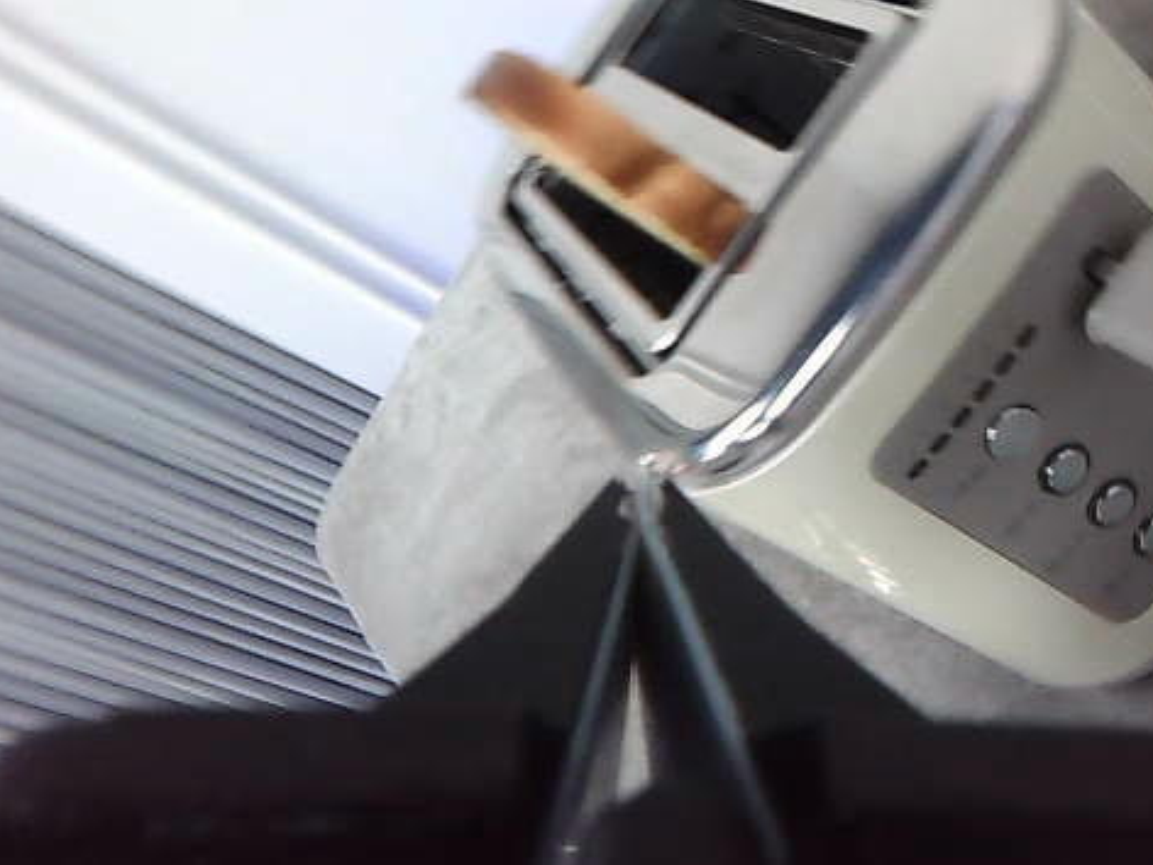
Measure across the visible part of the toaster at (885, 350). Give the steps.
True span ≈ 13.8 cm
Edge pixels: (753, 534), (1111, 39)
Span in the image = √((1111 − 753)² + (534 − 39)²) = 611 px
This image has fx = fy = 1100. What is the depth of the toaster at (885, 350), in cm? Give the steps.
Depth = focal length × true span ÷ span in the image = 1100 × 13.8 ÷ 611 = 24.8 cm
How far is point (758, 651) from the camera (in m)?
0.09
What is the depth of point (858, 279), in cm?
23.6
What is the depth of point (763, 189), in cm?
27.8
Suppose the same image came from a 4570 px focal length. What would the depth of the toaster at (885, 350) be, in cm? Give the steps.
Depth = focal length × true span ÷ span in the image = 4570 × 13.8 ÷ 611 = 103.2 cm
